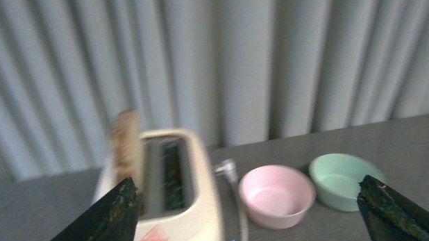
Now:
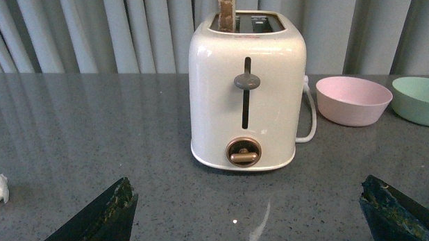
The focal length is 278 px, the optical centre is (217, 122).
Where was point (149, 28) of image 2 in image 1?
[49, 128]
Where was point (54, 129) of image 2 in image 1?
out of view
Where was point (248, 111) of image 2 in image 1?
out of view
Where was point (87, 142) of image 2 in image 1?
out of view
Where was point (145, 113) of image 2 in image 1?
out of view
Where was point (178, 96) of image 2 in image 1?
hidden
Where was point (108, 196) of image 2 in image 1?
on the gripper
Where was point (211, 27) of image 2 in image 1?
hidden
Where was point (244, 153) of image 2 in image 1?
out of view
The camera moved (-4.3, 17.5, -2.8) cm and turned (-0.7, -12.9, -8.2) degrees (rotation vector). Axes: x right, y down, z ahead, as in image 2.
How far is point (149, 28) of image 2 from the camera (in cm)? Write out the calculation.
Same point in image 1: (49, 128)
Lens distortion: small
Without the rotation = (49, 128) rotated by (0.7, 12.9, 8.2) degrees = (126, 107)
Parallax in y = 107 - 28 = 79 px
Pixels from centre = 107 - 122 = -15 px
Depth = (focal length × move down - pixels from centre × move ahead) / parallax = (278 × 17.5 - (-15) × (-2.8)) / 79 = (4865 - 42) / 79 = 4823 / 79 = 61.1 cm
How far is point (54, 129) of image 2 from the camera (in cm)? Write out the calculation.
Same point in image 1: out of view, so can't triangulate
Depth by eye ≈ 43.1 cm
